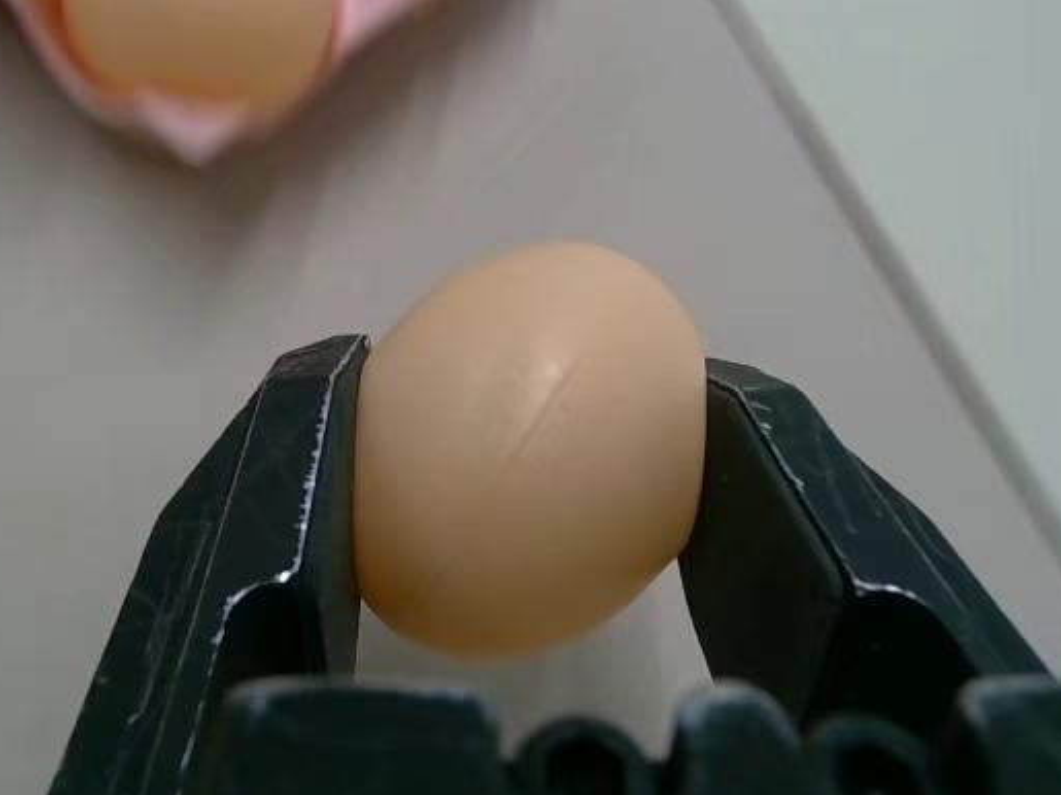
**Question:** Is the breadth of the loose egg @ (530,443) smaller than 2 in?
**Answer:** yes

